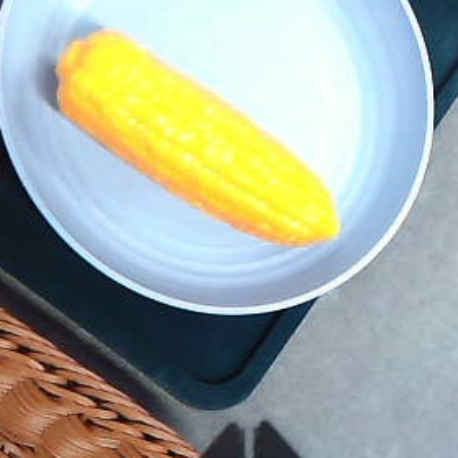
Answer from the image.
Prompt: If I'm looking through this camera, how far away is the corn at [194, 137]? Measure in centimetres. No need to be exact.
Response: Estimated at 32cm.

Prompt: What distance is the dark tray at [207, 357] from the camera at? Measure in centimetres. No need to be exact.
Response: Somewhere near 35cm.

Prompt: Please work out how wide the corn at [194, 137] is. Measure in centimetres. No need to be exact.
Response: Probably around 5cm.

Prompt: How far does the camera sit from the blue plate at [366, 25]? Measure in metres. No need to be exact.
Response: Close to 0.37m.

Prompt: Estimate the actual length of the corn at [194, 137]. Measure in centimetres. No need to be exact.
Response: Approximately 14cm.

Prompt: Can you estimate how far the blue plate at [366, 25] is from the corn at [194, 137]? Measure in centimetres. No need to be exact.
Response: I get 12cm.

